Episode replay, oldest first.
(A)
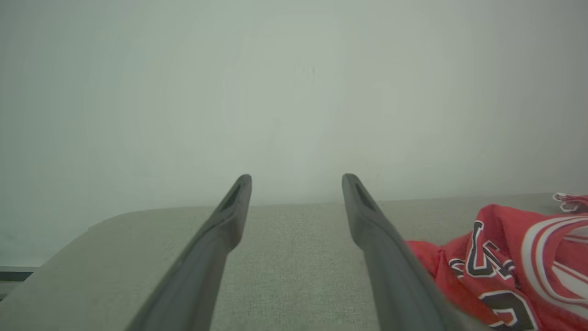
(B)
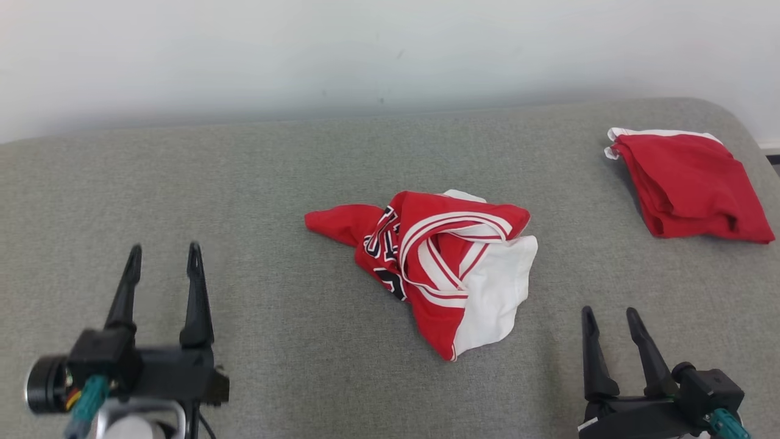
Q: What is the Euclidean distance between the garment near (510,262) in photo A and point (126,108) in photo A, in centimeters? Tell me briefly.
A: Close to 68.5 centimetres.
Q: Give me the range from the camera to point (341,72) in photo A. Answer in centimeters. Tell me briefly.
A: 48.5 centimetres, roughly.
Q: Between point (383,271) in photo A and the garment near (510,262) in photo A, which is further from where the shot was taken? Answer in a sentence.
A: The garment near (510,262) in photo A is farther.
